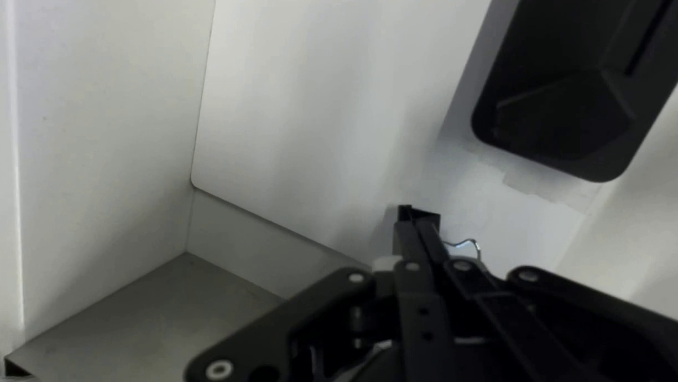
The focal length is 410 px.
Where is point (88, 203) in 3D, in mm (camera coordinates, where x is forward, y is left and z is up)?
(183, 112, -6)

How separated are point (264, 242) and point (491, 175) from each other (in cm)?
13.5

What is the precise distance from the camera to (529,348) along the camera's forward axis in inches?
3.29

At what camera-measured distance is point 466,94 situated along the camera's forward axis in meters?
0.18

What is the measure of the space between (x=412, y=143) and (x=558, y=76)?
0.214 ft

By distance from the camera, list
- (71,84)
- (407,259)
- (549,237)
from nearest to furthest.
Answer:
(407,259)
(71,84)
(549,237)

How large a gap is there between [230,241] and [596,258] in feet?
0.65

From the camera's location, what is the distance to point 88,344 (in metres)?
0.19

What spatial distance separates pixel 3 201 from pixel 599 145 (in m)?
0.21

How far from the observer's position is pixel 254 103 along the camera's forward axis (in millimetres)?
213

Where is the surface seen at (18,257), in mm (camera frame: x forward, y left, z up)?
(164, 128, -26)

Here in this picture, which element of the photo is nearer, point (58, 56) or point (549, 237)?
point (58, 56)

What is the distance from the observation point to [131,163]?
19.7cm

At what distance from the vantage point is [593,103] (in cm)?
11.9

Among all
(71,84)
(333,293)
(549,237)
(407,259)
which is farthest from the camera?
(549,237)

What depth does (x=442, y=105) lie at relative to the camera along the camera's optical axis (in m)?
0.18

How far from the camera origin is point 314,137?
206 millimetres

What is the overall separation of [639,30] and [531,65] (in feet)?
0.11

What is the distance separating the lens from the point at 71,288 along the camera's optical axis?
19.3 cm

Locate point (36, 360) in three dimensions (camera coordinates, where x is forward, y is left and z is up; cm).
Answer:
(17.6, 13.0, -7.3)

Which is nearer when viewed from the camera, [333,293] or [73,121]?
[333,293]

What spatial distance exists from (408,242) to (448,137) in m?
0.06
